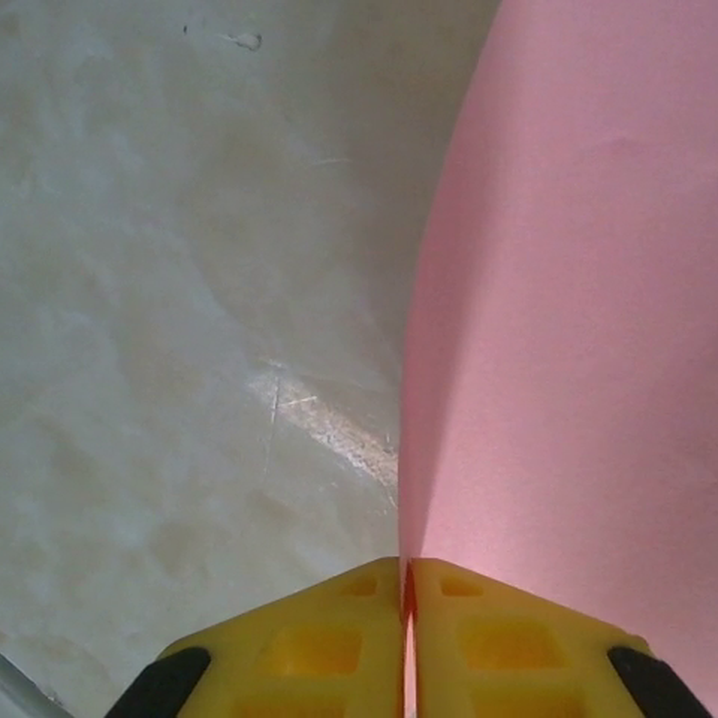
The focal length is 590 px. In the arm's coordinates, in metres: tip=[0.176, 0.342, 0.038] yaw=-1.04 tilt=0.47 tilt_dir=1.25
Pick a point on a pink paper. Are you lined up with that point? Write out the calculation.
Pink paper: at (643, 440)
Where the gripper would land: (455, 522)
Gap right in the picture: about 0.036 m
Gap up in the picture: about 0.020 m
Picture right, in the arm's axes = (cos(yaw), sin(yaw)) = (cos(-1.04), sin(-1.04)) = (0.506, -0.862)
Picture up, in the arm's axes = (-sin(yaw), cos(yaw)) = (0.862, 0.506)
Move = gap right * picture right + gap up * picture up = 0.036 * (0.506, -0.862) + 0.020 * (0.862, 0.506) = (0.035, -0.021) m
New position = tip + move = (0.176, 0.342) + (0.035, -0.021) = (0.211, 0.321) m
Length of the move = sqrt(0.035^2 + (-0.021)^2) = 0.041 m
Lined up (within 0.02 m)? 0.041 >= 0.02, so no
